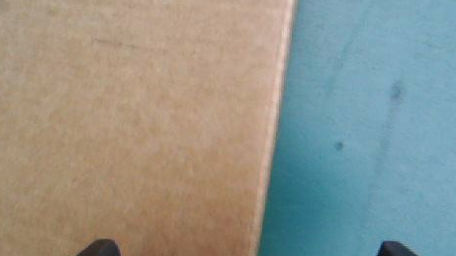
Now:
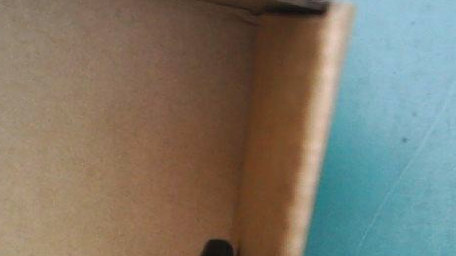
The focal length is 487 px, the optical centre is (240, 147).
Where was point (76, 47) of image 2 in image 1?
out of view
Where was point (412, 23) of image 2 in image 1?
out of view
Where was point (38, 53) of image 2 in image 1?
out of view
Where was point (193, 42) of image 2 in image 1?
out of view
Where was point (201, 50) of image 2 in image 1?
out of view
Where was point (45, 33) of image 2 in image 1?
out of view
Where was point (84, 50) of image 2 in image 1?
out of view
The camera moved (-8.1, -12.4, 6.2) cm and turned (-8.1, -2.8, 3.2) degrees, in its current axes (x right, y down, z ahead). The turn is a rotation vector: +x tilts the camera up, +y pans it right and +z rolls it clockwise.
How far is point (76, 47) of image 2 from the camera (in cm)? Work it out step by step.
In image 1: out of view, so can't triangulate
Depth ≈ 15.4 cm
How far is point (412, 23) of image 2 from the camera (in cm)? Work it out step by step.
In image 1: out of view, so can't triangulate
Depth ≈ 16.6 cm
